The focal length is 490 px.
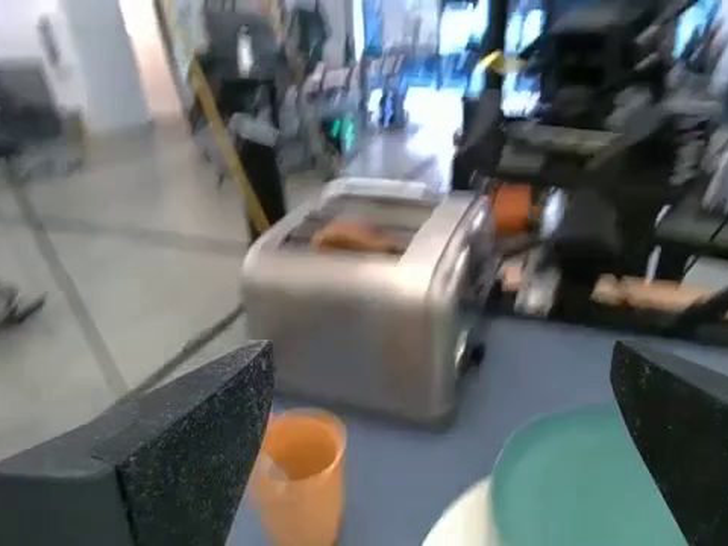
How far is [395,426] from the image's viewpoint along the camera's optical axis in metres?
0.541

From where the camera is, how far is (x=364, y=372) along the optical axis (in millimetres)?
521

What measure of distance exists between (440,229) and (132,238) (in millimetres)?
3403

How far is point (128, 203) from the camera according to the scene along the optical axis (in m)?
4.212

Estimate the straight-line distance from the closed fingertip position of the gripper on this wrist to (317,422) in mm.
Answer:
326

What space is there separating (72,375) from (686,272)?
7.345 ft

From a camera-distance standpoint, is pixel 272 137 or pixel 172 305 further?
pixel 172 305

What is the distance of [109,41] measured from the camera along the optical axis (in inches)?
202.48

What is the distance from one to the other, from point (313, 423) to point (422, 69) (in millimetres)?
4486

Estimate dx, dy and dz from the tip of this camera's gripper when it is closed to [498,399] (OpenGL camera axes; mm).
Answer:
(139, -130, -459)

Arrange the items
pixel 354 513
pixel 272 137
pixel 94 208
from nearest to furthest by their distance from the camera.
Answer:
pixel 354 513
pixel 272 137
pixel 94 208

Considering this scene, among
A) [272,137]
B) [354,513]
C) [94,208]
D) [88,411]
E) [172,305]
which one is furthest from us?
[94,208]

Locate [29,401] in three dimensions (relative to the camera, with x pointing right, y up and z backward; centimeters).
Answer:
(-127.3, -49.2, -198.6)

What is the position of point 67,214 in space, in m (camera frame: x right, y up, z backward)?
(-2.291, 0.453, -4.029)

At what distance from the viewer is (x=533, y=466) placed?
0.452m

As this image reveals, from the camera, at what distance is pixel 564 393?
1.867 ft

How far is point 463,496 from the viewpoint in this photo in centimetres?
44.9

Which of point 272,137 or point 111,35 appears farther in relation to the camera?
point 111,35

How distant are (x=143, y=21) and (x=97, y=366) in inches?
170.76

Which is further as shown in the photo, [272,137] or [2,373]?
[2,373]

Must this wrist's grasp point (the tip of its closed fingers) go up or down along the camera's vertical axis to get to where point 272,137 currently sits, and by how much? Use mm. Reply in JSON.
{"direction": "up", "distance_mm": 422}

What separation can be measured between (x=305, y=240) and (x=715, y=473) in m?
0.494

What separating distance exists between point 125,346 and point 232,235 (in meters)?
1.331

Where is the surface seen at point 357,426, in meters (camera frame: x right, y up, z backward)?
(-0.006, -0.171, -0.546)

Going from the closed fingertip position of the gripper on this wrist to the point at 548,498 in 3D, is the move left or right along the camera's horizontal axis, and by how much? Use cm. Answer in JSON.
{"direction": "right", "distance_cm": 14.6}

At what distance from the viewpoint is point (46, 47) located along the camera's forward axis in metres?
4.733

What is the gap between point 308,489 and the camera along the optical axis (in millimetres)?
357
